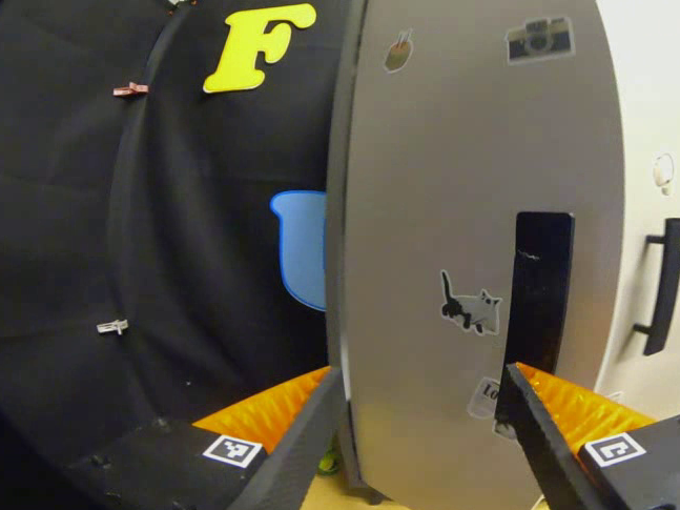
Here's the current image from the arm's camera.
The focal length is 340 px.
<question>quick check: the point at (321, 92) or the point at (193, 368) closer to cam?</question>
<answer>the point at (321, 92)</answer>
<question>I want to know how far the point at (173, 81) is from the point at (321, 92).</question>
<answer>approx. 17.5 inches</answer>
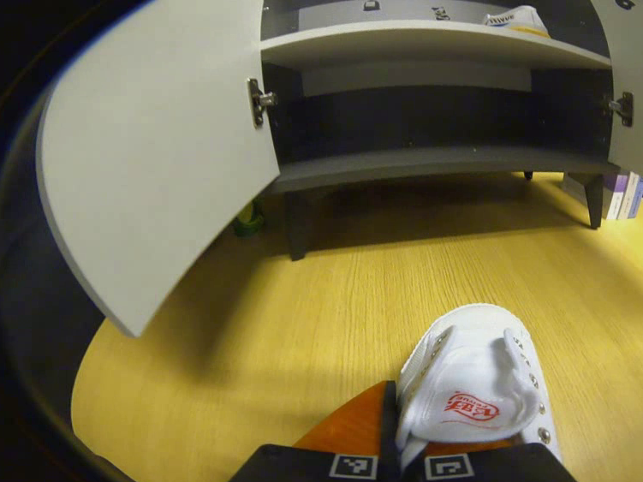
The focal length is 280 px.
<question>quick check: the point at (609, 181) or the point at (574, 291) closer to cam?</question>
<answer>the point at (574, 291)</answer>
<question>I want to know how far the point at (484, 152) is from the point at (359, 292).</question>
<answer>approx. 9.8 inches</answer>
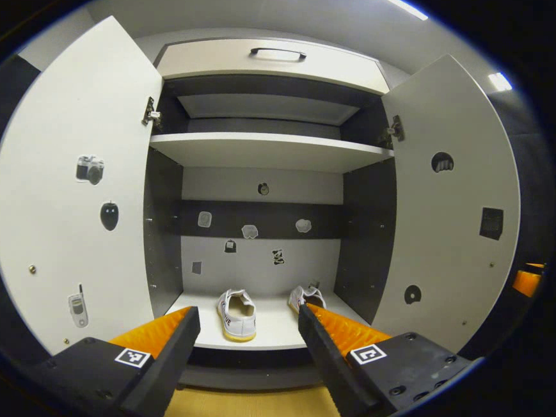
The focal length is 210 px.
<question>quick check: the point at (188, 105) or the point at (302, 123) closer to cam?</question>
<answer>the point at (188, 105)</answer>
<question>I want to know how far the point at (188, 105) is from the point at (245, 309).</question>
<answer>approx. 23.5 inches</answer>
